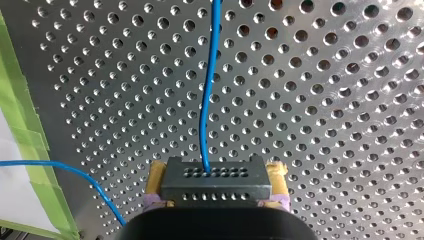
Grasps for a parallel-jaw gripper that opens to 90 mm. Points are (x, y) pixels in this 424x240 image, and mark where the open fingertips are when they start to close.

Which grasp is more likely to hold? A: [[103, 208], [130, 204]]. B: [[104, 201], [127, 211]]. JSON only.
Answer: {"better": "A", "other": "slips"}

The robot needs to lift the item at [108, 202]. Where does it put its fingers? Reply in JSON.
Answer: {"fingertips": [[107, 207], [122, 203]]}

